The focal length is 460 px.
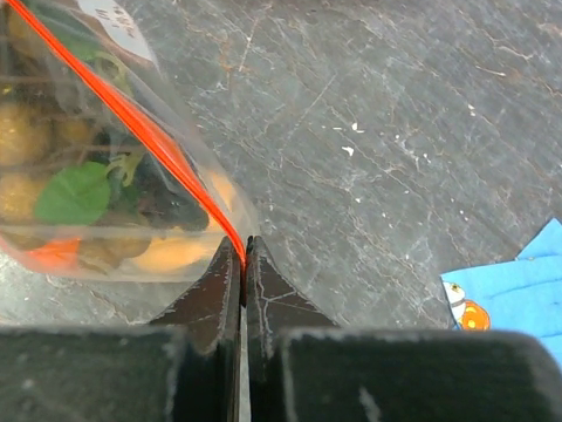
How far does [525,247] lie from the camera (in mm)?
434

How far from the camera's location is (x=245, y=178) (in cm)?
38.4

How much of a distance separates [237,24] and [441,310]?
313 millimetres

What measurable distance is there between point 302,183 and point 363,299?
0.109 meters

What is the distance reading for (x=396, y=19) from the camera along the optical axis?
464 mm

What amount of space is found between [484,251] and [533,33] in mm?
261

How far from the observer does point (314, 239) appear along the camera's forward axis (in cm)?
38.6

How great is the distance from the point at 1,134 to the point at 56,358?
0.174 meters

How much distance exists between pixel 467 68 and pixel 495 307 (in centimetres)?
23.7

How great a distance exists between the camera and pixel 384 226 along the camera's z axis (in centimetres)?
40.5

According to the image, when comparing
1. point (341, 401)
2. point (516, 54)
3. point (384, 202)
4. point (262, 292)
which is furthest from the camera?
point (516, 54)

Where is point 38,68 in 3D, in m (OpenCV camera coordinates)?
(-0.089, -0.052, 0.159)

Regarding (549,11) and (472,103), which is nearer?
(472,103)

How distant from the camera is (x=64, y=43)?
0.140m

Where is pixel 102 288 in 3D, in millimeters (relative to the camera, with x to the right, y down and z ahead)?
(-133, 58, 335)

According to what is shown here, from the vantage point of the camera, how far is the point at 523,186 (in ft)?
1.485

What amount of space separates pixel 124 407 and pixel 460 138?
46.3cm

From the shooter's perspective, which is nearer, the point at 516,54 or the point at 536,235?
the point at 536,235

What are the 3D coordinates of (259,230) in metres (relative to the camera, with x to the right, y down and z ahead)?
(-0.018, 0.015, 0.373)

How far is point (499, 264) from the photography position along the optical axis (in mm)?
421

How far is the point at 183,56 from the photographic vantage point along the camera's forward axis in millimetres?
395

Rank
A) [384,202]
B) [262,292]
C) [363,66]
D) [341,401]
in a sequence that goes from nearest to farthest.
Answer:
[341,401], [262,292], [384,202], [363,66]

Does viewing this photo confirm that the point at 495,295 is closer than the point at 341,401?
No
